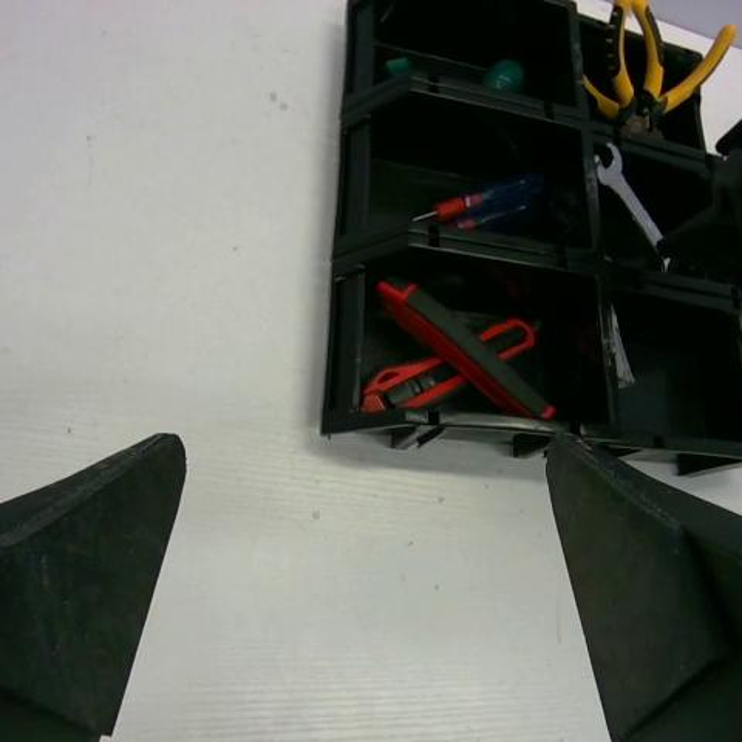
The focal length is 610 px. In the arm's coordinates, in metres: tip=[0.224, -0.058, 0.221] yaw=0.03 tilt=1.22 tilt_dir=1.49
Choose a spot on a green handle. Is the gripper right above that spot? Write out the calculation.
Green handle: at (507, 73)
Where the gripper would land: (268, 525)
Error right in the image ~ 0.170 m
Error up in the image ~ 0.362 m
Image right, in the arm's axes = (cos(yaw), sin(yaw)) = (cos(0.03), sin(0.03)) = (1.000, 0.030)
Image up, in the arm's axes = (-sin(yaw), cos(yaw)) = (-0.030, 1.000)
Move = error right * image right + error up * image up = 0.170 * (1.000, 0.030) + 0.362 * (-0.030, 1.000) = (0.159, 0.367) m
Target = tip + move = (0.224, -0.058) + (0.159, 0.367) = (0.383, 0.309) m
Distance to move = sqrt(0.159**2 + 0.367**2) = 0.400 m
Lined up (within 0.02 m)? 0.400 >= 0.02, so no
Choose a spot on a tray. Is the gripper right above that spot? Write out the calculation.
Tray: at (461, 425)
Where the gripper would land: (268, 525)
Error right in the image ~ 0.098 m
Error up in the image ~ 0.051 m
Image right, in the arm's axes = (cos(yaw), sin(yaw)) = (cos(0.03), sin(0.03)) = (1.000, 0.030)
Image up, in the arm's axes = (-sin(yaw), cos(yaw)) = (-0.030, 1.000)
Move = error right * image right + error up * image up = 0.098 * (1.000, 0.030) + 0.051 * (-0.030, 1.000) = (0.096, 0.054) m
Target = tip + move = (0.224, -0.058) + (0.096, 0.054) = (0.320, -0.004) m
Distance to move = sqrt(0.096**2 + 0.054**2) = 0.110 m
Lined up (within 0.02 m)? 0.110 >= 0.02, so no
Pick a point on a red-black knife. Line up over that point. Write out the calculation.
Red-black knife: at (461, 348)
Where the gripper would land: (268, 525)
Error right in the image ~ 0.111 m
Error up in the image ~ 0.109 m
Image right, in the arm's axes = (cos(yaw), sin(yaw)) = (cos(0.03), sin(0.03)) = (1.000, 0.030)
Image up, in the arm's axes = (-sin(yaw), cos(yaw)) = (-0.030, 1.000)
Move = error right * image right + error up * image up = 0.111 * (1.000, 0.030) + 0.109 * (-0.030, 1.000) = (0.108, 0.112) m
Target = tip + move = (0.224, -0.058) + (0.108, 0.112) = (0.332, 0.054) m
Distance to move = sqrt(0.108**2 + 0.112**2) = 0.156 m
Lined up before the move (within 0.02 m)? 0.156 >= 0.02, so no
